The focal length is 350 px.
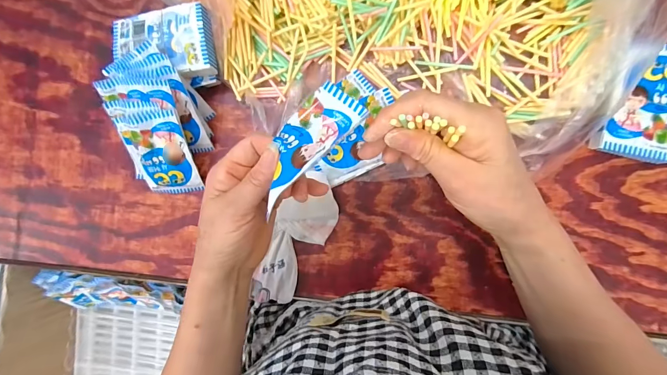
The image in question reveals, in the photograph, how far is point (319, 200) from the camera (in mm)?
374

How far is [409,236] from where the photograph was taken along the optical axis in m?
0.395

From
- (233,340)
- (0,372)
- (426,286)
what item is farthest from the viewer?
(0,372)

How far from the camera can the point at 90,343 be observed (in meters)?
0.657

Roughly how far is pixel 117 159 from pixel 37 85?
14.6 centimetres

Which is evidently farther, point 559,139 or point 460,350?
point 559,139

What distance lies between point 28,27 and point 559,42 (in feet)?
2.029

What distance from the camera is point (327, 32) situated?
0.374 metres

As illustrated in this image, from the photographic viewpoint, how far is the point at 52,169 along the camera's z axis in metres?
0.422

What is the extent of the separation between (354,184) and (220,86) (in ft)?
0.632

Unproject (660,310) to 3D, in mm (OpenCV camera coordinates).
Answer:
(328, 124, 383)

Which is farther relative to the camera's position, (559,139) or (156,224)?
(156,224)

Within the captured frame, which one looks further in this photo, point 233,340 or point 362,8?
point 362,8

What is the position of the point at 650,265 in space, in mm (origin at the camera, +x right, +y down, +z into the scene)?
(316, 78, 378)

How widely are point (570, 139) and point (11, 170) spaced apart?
63.5 centimetres

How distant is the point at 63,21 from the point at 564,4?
22.21 inches

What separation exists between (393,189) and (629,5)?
0.248 meters

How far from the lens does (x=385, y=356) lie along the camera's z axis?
8.40 inches

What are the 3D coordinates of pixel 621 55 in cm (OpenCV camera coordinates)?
(25.1, -11.6, 32.3)

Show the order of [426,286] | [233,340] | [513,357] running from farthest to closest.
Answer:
[426,286] → [233,340] → [513,357]

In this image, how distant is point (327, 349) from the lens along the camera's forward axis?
0.239 metres

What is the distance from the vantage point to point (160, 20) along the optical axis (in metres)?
0.354

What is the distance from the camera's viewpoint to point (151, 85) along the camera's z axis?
0.340 metres
